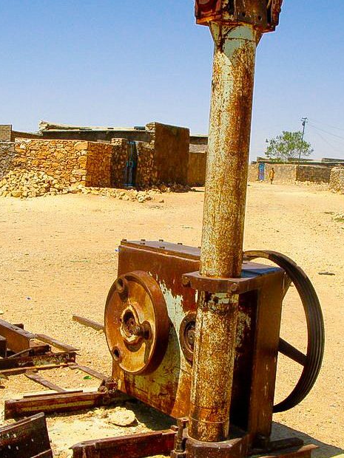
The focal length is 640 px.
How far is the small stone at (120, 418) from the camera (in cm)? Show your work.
Edge pixels: (107, 418), (136, 418)
True span ≈ 18.1 cm
Span in pixels = 136 − 107 = 29 px
Depth = focal length × true span / span in pixels = 640 × 18.1 / 29 = 399.4 cm
